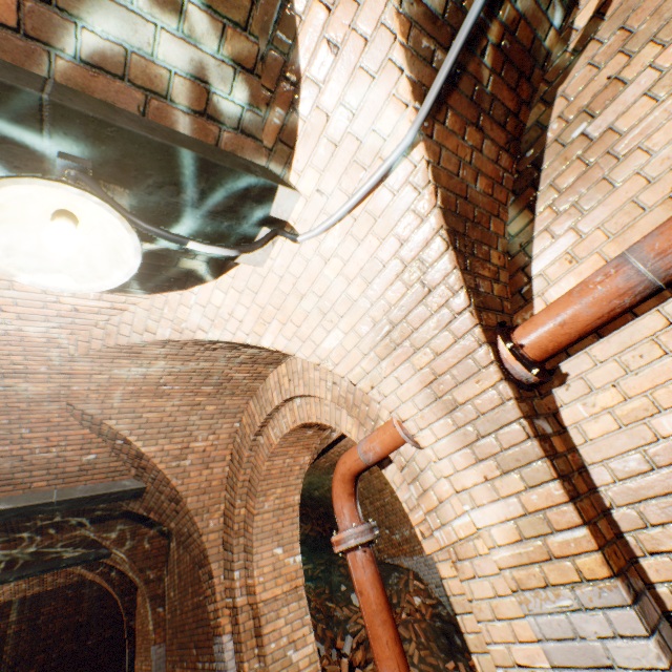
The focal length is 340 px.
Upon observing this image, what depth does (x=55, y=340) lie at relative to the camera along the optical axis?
108 inches

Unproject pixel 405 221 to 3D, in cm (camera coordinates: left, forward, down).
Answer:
(-35, 170, -58)

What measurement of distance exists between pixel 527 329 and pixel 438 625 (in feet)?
28.2

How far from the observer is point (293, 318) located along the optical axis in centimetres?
231

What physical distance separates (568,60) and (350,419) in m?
2.78

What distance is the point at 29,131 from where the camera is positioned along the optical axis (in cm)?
127

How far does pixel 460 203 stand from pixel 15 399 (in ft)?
13.8

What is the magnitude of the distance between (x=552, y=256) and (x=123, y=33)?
214 cm

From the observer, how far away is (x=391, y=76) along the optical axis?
4.70ft

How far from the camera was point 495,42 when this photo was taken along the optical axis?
1640mm

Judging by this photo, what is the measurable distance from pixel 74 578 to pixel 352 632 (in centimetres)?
936

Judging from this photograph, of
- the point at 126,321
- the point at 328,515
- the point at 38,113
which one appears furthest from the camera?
the point at 328,515

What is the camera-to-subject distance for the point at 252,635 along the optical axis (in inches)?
167

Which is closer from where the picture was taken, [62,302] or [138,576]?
[62,302]

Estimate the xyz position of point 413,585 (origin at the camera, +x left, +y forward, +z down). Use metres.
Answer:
(-1.86, 8.09, 6.00)

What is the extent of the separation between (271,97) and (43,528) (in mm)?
8756

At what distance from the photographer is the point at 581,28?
5.75 feet

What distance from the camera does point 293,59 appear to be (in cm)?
148

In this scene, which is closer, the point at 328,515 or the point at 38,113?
the point at 38,113

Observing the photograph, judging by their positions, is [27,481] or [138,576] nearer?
[27,481]

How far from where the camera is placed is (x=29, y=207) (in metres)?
1.16

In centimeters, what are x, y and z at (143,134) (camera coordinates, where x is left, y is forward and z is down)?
(80, 139, -83)

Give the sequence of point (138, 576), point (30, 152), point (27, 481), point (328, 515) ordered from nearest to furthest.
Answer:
point (30, 152) → point (27, 481) → point (138, 576) → point (328, 515)
